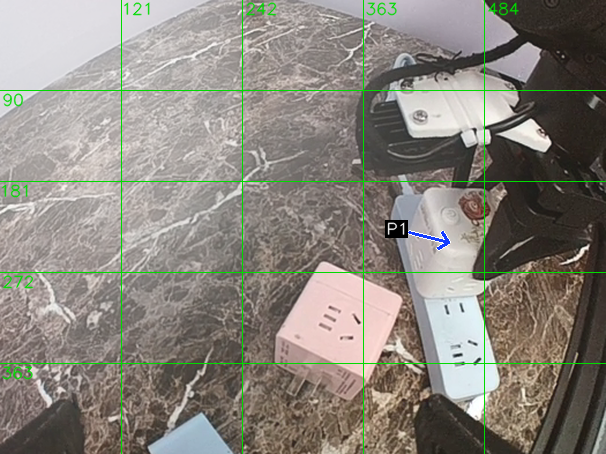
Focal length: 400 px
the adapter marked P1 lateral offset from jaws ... Right 12 cm
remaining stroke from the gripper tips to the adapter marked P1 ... 13 cm
